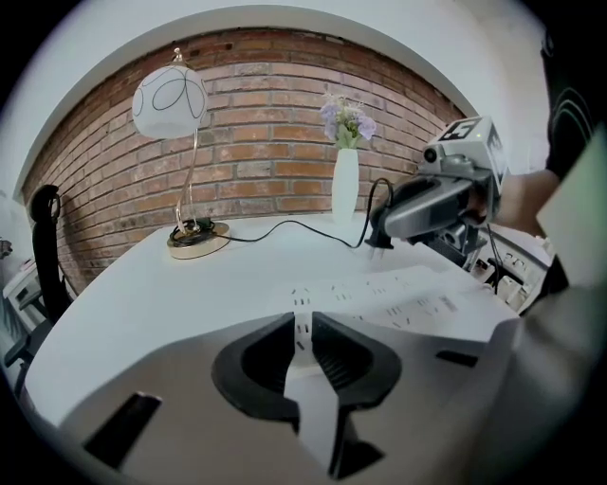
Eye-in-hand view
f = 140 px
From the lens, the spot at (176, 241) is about 23.9 cm away.
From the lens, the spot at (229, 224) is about 42.7 cm away.
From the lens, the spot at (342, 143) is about 32.6 cm away.
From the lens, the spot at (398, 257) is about 25.8 cm away.
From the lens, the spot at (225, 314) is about 14.7 cm away.
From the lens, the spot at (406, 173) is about 54.0 cm away.
